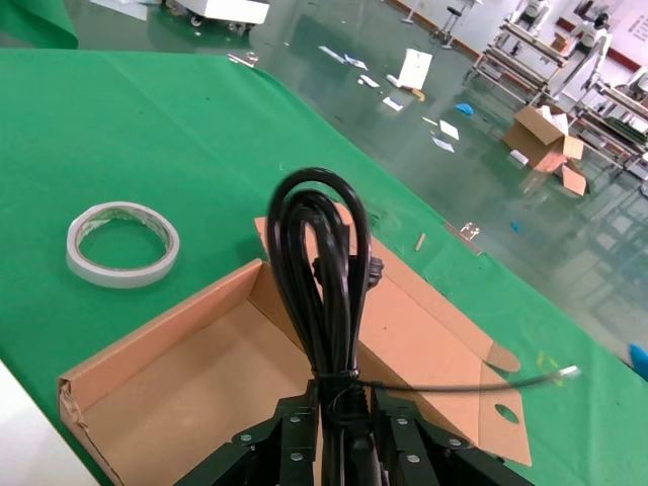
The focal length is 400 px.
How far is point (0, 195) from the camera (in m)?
0.340
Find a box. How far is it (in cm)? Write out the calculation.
Pixel: (532, 136)
Opposite edges: (513, 125), (565, 160)
Apparent span = sqrt((565 - 513)**2 + (160 - 125)**2) = 63 px
Physical span ~ 59.0 cm
Distance = focal length * physical span / apparent span = 400 * 59.0 / 63 = 374.6 cm
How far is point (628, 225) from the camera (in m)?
4.245
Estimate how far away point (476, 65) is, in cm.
598.8
